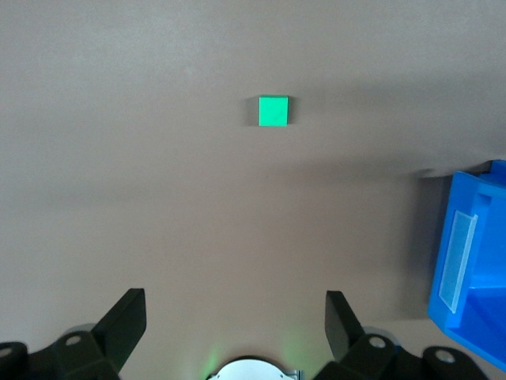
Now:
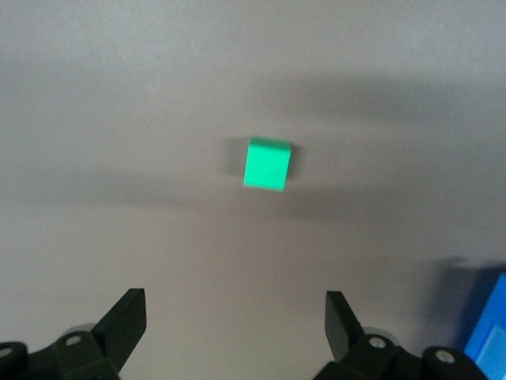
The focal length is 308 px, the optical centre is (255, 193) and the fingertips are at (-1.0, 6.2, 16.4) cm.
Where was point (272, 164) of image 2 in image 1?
[276, 108]
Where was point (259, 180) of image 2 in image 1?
[269, 121]
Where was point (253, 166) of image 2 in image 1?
[264, 111]
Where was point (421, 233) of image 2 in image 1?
[395, 153]
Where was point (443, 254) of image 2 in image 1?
[415, 167]
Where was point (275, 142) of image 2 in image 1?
[277, 96]
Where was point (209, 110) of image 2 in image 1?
[229, 80]
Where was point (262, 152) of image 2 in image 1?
[268, 99]
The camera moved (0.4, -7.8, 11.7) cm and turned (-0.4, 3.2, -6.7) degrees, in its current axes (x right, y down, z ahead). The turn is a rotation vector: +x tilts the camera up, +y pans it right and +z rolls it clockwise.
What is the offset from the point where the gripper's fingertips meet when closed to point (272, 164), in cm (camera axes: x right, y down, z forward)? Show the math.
In image 1: (276, 108)
Lens distortion: small
Corrected for the turn = (276, 108) rotated by (0.4, -3.2, 6.7) degrees = (269, 108)
Disparity in y = 108 − 164 = -56 px
Pixels from centre = 108 − 193 = -85 px
Depth = (focal length × move down − pixels from centre × move ahead) ÷ disparity = (308 × (-7.8) − (-85) × 11.7) ÷ (-56) = (-2402.4 − (-994.5)) ÷ (-56) = -1407.9 ÷ (-56) = 25.1 cm
Right of the camera = (x − centre x) × depth ÷ focal length = (272 − 255) × 25.1 ÷ 308 = 1.4 cm
Down from the camera = (y − centre y) × depth ÷ focal length = (164 − 193) × 25.1 ÷ 308 = -2.4 cm
Offset = (right, down, depth) − fingertips = (1.4, -2.4, 25.1) − (-1.0, 6.2, 16.4) = (2.4, -8.6, 8.7) cm
Between the fingers? no
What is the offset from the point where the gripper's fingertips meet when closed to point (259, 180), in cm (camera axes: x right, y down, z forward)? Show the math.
In image 1: (269, 121)
Lens distortion: small
Corrected for the turn = (269, 121) rotated by (0.4, -3.2, 6.7) degrees = (260, 120)
Disparity in y = 120 − 180 = -60 px
Pixels from centre = 120 − 193 = -73 px
Depth = (focal length × move down − pixels from centre × move ahead) ÷ disparity = (308 × (-7.8) − (-73) × 11.7) ÷ (-60) = (-2402.4 − (-854.1)) ÷ (-60) = -1548.3 ÷ (-60) = 25.8 cm
Right of the camera = (x − centre x) × depth ÷ focal length = (259 − 255) × 25.8 ÷ 308 = 0.3 cm
Down from the camera = (y − centre y) × depth ÷ focal length = (180 − 193) × 25.8 ÷ 308 = -1.1 cm
Offset = (right, down, depth) − fingertips = (0.3, -1.1, 25.8) − (-1.0, 6.2, 16.4) = (1.3, -7.3, 9.4) cm
Between the fingers? no
